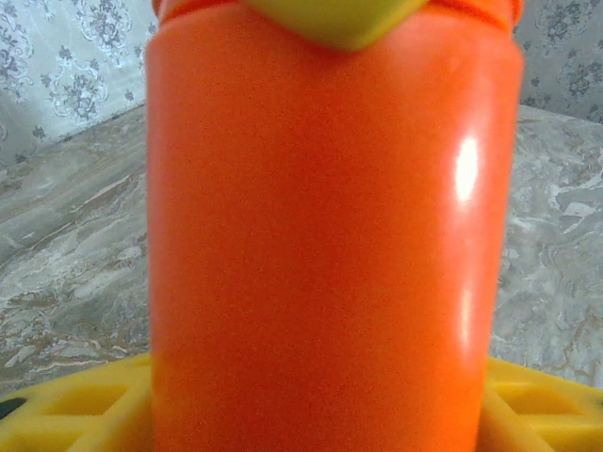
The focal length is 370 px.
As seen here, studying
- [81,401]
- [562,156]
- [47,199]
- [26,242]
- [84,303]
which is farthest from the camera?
[562,156]

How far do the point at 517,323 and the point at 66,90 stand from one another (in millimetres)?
480

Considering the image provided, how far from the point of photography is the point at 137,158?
38.4cm

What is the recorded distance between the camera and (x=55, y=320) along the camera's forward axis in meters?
0.24

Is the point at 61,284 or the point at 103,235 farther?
the point at 103,235

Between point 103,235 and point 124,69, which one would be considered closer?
point 103,235

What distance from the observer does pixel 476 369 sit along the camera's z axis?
54 millimetres

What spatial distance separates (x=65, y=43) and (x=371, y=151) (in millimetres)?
460

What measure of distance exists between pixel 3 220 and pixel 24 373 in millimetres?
159

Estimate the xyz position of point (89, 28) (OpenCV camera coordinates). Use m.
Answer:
(-0.234, -0.213, 0.394)

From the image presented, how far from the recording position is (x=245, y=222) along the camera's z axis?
0.05m

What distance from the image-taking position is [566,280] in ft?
0.93

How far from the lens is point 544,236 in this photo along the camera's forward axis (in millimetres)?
320

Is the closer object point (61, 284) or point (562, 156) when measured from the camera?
point (61, 284)

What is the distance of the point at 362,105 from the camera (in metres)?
0.04

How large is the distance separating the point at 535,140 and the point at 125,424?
0.52 meters

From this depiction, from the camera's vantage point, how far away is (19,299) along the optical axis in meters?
0.25

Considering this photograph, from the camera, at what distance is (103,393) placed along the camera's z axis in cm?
6.7

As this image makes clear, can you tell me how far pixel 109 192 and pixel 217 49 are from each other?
1.121 feet

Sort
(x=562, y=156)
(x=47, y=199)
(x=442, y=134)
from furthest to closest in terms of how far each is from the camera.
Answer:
(x=562, y=156), (x=47, y=199), (x=442, y=134)

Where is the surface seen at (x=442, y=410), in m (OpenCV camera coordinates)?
(0.019, 0.025, 0.051)

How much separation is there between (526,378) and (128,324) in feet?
0.78

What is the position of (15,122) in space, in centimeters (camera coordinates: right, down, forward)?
(-29.1, -10.4, 36.6)
